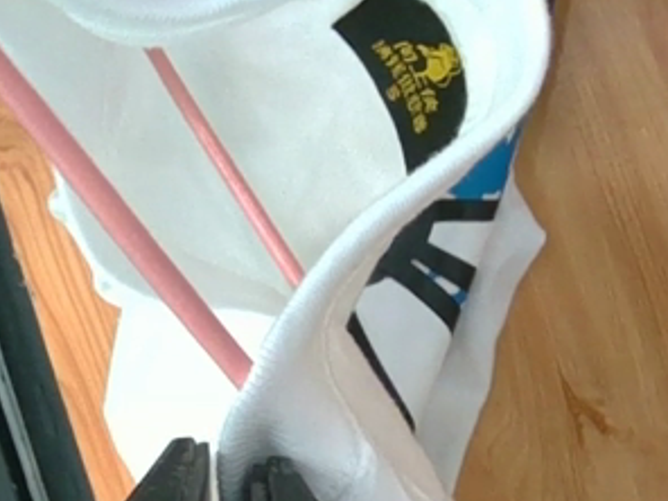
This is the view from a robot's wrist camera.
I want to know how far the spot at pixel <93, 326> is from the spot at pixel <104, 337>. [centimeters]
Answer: 0.7 centimeters
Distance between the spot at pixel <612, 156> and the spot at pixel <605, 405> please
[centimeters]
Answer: 8.2 centimeters
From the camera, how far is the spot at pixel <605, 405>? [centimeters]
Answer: 33.3 centimeters
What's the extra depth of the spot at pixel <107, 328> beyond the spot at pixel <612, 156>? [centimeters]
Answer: 6.4 centimeters
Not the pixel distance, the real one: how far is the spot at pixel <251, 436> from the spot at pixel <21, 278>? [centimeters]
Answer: 31.3 centimeters
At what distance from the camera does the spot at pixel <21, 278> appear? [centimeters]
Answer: 42.4 centimeters
